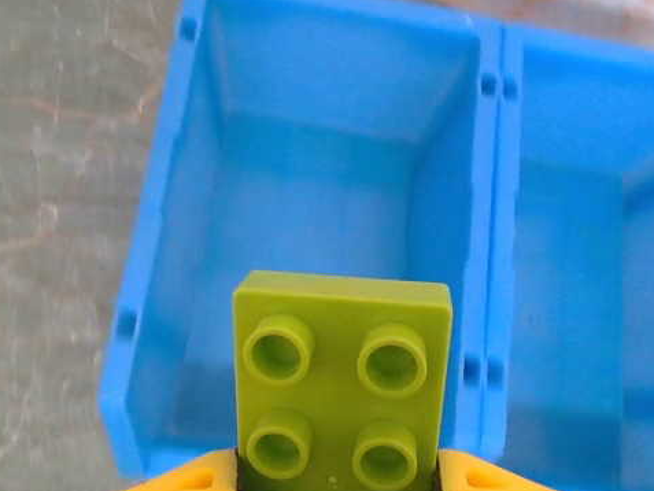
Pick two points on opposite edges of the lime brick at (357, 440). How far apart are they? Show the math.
Real size ≈ 3.0 cm
Opposite edges: (237, 440), (438, 440)
Size in pixels = 438 − 237 = 201 px
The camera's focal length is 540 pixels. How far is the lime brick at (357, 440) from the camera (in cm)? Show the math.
Distance from the camera = focal length × real size ÷ size in pixels = 540 × 3.0 ÷ 201 = 8.1 cm
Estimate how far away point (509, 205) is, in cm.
24.4
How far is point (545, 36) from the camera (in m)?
0.265
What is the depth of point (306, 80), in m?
0.310
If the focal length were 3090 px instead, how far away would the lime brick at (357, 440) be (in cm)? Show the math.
Distance from the camera = focal length × real size ÷ size in pixels = 3090 × 3.0 ÷ 201 = 46.1 cm
